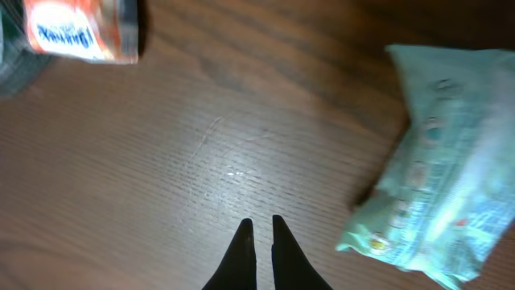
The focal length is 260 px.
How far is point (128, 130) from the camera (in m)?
0.173
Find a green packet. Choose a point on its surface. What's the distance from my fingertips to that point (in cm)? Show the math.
Where the fingertips would meet: pixel (254, 239), depth ≈ 9.5 cm
Green packet: pixel (430, 224), depth ≈ 13.1 cm
Ahead = object depth − fingertip depth = 13.1 − 9.5 = 3.6 cm
Right of the fingertips ≈ 8.9 cm
Down from the fingertips ≈ 0.6 cm
Total distance = √(ahead² + right² + down²) = √(3.6² + 8.9² + 0.6²) = 9.6 cm
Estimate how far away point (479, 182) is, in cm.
12.1
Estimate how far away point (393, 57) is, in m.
0.130
